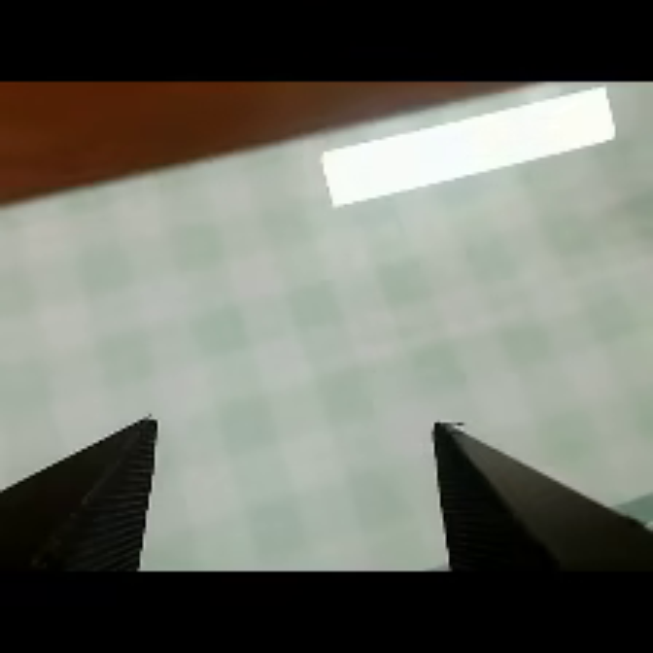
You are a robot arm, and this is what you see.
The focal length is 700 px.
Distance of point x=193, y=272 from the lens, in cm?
About 57.1 cm.
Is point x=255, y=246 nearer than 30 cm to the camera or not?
Nope.
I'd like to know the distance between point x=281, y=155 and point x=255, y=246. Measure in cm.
About 9.0 cm.
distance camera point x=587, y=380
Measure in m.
About 0.557 m.
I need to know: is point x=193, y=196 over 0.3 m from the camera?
Yep.
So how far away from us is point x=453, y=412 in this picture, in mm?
About 543 mm.
